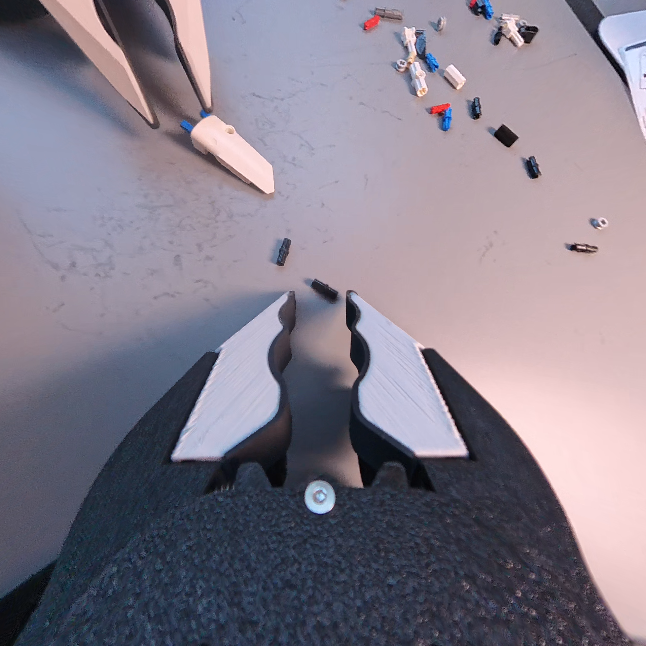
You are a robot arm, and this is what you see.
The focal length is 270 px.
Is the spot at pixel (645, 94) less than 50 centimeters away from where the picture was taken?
yep
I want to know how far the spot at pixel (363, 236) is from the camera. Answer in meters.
approximately 0.171 meters
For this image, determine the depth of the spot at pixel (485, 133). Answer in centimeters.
approximately 20.4 centimeters
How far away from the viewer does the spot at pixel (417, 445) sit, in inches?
approximately 2.6 inches
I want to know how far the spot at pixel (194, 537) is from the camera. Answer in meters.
approximately 0.046 meters
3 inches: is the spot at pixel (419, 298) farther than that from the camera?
yep
